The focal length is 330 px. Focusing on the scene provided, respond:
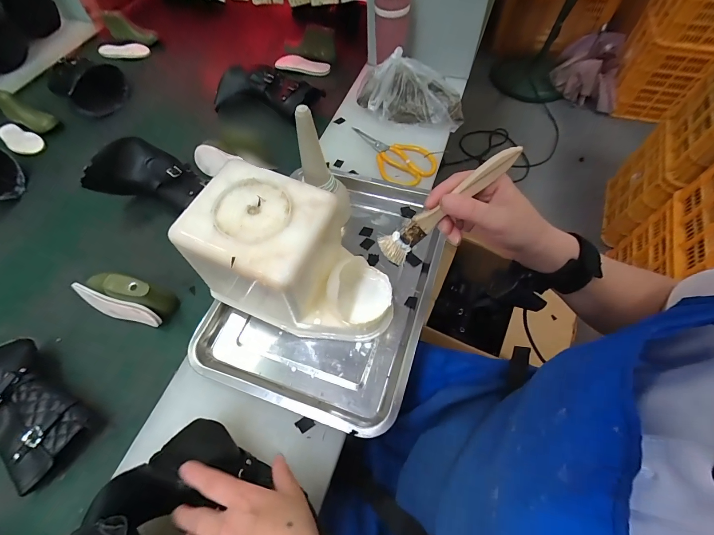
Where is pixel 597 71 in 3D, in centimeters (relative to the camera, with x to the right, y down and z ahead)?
(149.1, -121.3, 204.3)

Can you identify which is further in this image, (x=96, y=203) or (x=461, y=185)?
(x=96, y=203)

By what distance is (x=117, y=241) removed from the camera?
1.997 ft

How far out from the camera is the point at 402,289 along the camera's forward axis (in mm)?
489

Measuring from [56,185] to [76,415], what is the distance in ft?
1.665

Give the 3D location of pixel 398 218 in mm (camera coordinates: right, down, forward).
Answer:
(70, -84, 563)

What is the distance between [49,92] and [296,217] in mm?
973

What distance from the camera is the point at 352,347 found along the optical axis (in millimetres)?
451

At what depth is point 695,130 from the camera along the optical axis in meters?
1.128

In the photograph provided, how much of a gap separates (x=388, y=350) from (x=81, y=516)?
1.424 feet

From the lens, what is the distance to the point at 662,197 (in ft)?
3.873

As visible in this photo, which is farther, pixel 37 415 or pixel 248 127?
pixel 248 127

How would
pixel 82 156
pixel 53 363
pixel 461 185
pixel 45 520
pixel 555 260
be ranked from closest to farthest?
pixel 461 185, pixel 555 260, pixel 45 520, pixel 53 363, pixel 82 156

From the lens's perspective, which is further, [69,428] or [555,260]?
[69,428]

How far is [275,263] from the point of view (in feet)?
1.081

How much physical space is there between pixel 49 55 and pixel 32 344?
937 mm

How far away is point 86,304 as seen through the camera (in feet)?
1.786

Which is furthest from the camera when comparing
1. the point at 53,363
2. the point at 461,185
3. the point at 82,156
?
the point at 82,156

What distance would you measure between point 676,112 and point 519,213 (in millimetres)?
1584

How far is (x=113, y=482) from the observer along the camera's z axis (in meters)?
0.307

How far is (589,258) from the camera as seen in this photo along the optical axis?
31.2 cm

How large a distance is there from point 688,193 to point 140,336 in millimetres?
1538

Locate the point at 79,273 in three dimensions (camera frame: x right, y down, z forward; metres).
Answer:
(-0.481, 0.010, 0.573)
